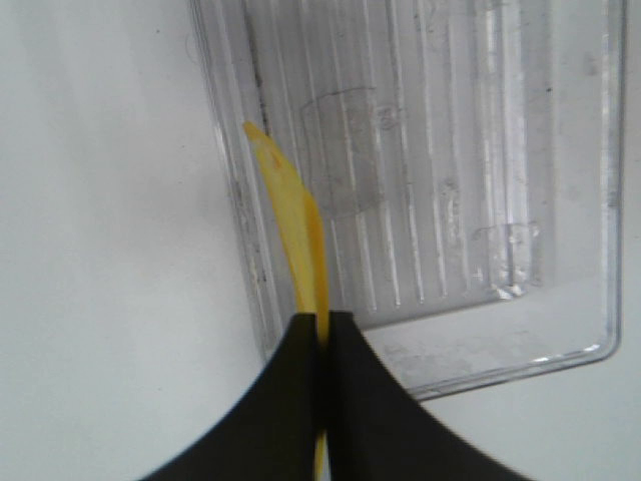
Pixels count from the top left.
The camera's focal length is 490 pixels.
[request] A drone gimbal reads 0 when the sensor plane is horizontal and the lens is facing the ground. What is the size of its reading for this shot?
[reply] 18°
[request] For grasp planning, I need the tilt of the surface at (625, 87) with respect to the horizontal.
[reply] 0°
